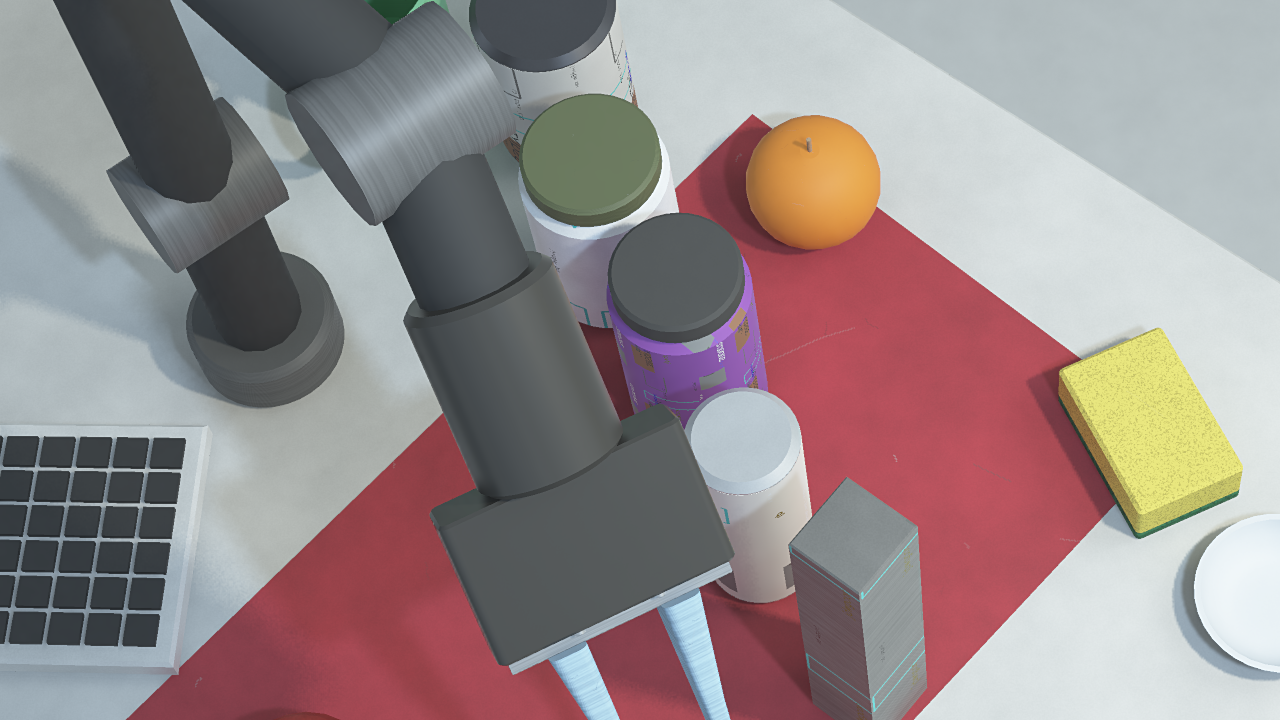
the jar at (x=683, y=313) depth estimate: 1.35 metres
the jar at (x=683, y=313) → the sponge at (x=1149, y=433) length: 0.24 metres
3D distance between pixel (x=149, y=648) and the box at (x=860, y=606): 0.39 metres
